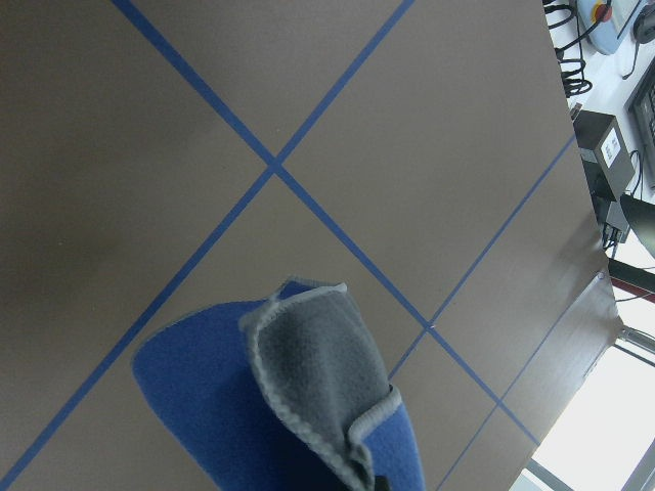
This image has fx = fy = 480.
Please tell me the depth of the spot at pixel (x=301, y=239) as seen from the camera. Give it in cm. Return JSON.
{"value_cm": 51.5}
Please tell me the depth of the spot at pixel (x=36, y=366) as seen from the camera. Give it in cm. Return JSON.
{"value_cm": 39.4}
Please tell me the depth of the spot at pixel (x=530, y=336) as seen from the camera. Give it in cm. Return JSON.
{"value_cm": 97.7}
